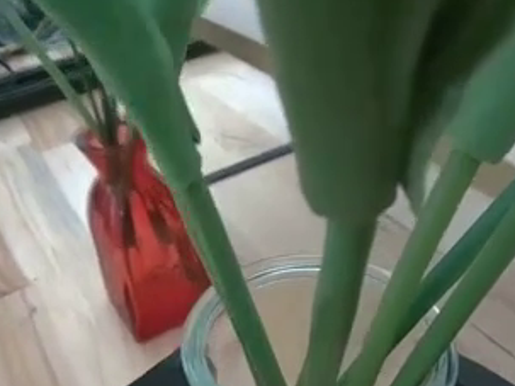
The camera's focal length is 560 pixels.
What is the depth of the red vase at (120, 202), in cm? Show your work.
True size: about 11.3 cm
Opposite edges: (90, 133), (176, 327)
Apparent size = sqrt((176 - 90)^2 + (327 - 133)^2) = 212 px
Distance from the camera = focal length * true size / apparent size = 560 * 11.3 / 212 = 29.8 cm
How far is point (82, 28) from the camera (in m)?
0.06
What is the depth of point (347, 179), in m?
0.07
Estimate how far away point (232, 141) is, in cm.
47.1
